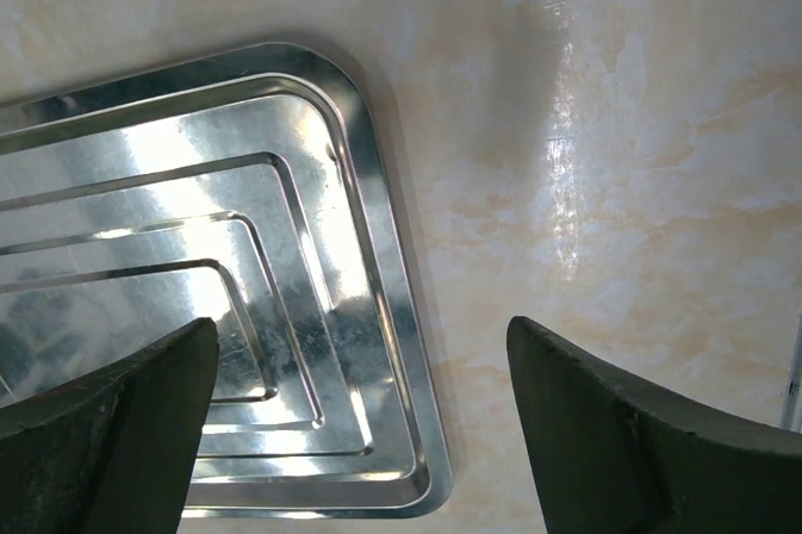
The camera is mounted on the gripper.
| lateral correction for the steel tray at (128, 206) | left |
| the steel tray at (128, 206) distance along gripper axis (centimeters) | 8.9 |
